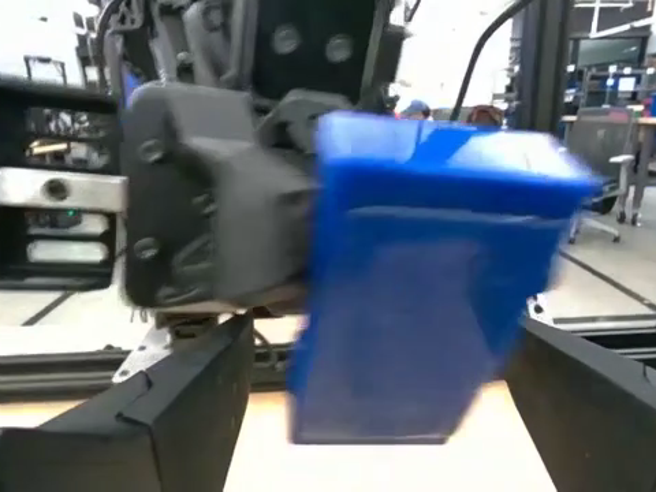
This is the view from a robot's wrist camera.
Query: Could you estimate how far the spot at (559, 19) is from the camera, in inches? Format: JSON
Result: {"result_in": 15}
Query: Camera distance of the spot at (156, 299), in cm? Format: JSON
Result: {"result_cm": 11}
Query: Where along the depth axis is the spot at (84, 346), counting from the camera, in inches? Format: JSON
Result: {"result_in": 22}
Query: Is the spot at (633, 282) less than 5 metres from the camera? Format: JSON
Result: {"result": true}
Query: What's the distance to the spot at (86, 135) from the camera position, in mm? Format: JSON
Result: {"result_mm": 122}
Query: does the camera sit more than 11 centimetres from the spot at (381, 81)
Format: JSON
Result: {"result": true}
